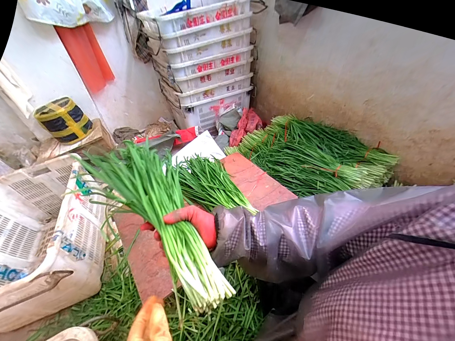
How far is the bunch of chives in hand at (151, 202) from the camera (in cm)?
39.6
